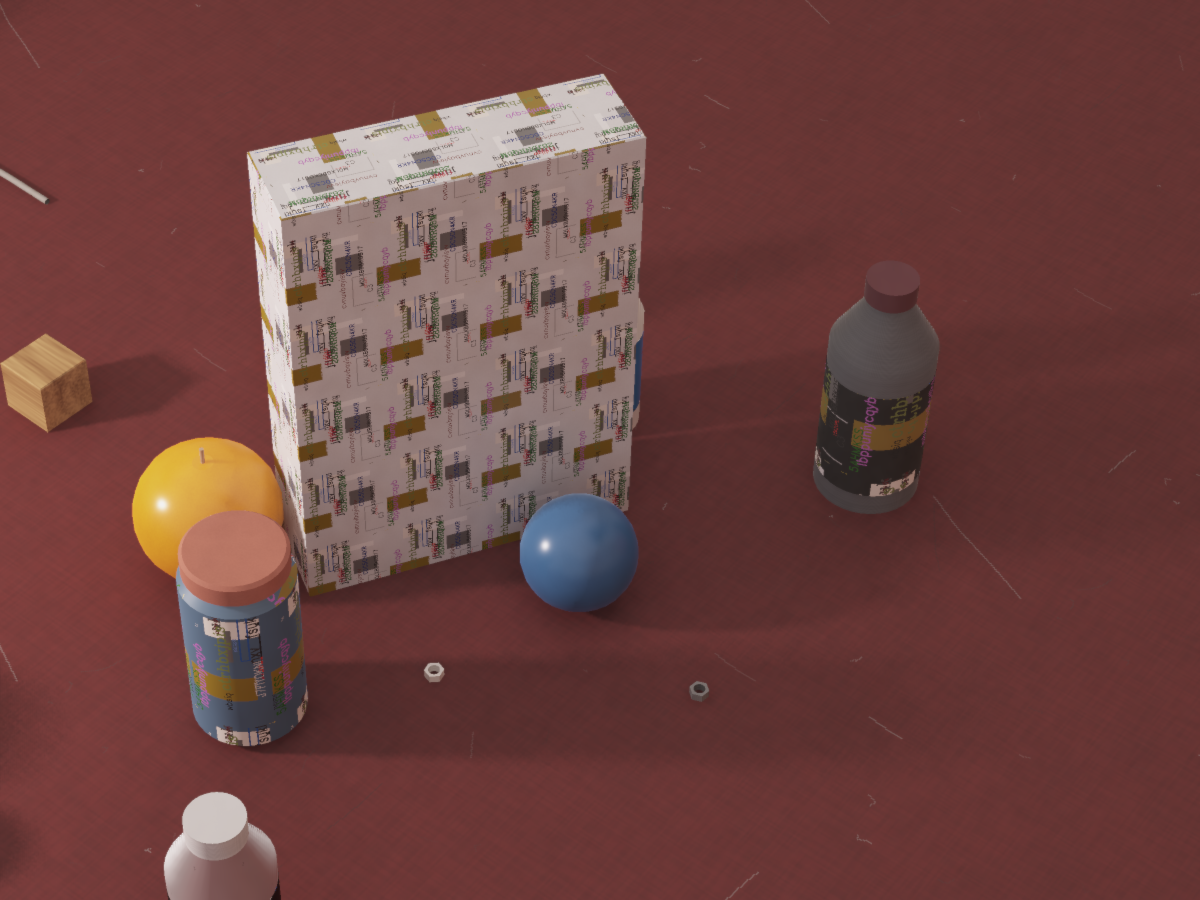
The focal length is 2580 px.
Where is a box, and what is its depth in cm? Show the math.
Location: (449, 324)
Edge pixels: (267, 376), (638, 295)
Apparent size = √((638 − 267)² + (376 − 295)²) = 380 px
Real size ≈ 20.5 cm
Depth = focal length × real size ÷ apparent size = 2580 × 20.5 ÷ 380 = 139.2 cm
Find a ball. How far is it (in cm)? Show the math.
Location: (579, 552)
Edge pixels: (520, 552), (638, 552)
Apparent size = 638 − 520 = 118 px
Real size ≈ 6.5 cm
Depth = focal length × real size ÷ apparent size = 2580 × 6.5 ÷ 118 = 142.1 cm
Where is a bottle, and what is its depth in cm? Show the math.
Location: (876, 395)
Edge pixels: (824, 379), (931, 395)
Apparent size = √((931 − 824)² + (395 − 379)²) = 108 px
Real size ≈ 6.1 cm
Depth = focal length × real size ÷ apparent size = 2580 × 6.1 ÷ 108 = 145.7 cm
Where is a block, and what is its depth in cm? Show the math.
Location: (46, 382)
Edge pixels: (24, 348), (69, 416)
Apparent size = √((69 − 24)² + (416 − 348)²) = 82 px
Real size ≈ 4.9 cm
Depth = focal length × real size ÷ apparent size = 2580 × 4.9 ÷ 82 = 154.2 cm
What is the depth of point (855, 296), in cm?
166.0
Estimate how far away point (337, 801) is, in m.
1.361
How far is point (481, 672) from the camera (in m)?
1.427
